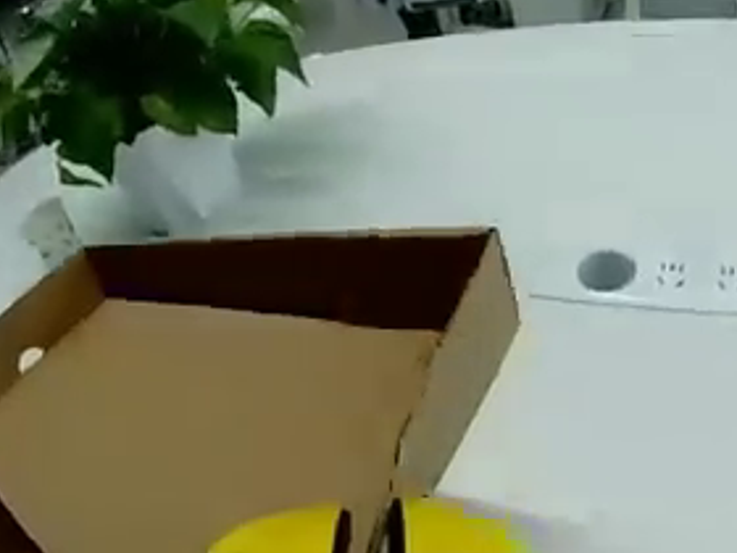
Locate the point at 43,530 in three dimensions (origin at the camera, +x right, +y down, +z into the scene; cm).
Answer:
(-13.2, 10.6, 18.2)

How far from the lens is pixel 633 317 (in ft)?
1.023

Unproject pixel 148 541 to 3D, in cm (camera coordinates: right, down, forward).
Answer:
(-7.3, 9.0, 16.2)

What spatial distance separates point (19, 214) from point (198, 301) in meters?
0.914

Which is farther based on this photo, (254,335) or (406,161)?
(406,161)

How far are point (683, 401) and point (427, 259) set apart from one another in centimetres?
17.5

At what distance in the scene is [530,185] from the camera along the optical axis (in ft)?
1.499

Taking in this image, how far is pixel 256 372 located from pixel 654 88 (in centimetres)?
53.1

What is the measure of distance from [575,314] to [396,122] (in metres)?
0.400

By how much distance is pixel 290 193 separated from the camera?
1.936 feet

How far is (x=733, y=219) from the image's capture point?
13.40 inches

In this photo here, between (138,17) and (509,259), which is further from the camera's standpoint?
(138,17)

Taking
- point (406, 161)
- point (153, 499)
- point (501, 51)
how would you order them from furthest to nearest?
point (501, 51) > point (406, 161) > point (153, 499)

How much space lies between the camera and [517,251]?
0.396m

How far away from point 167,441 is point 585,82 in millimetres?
586

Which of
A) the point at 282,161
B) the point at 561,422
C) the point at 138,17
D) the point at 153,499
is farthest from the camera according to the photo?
the point at 282,161

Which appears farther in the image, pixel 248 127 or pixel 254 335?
pixel 248 127

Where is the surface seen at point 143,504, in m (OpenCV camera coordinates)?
(-0.081, 0.084, 0.179)

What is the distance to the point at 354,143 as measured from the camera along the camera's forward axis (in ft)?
2.104

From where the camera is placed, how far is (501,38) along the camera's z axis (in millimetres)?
813

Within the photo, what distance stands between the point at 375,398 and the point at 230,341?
0.092 metres

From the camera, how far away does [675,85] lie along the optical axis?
52.1 cm

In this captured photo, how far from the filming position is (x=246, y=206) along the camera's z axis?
604mm
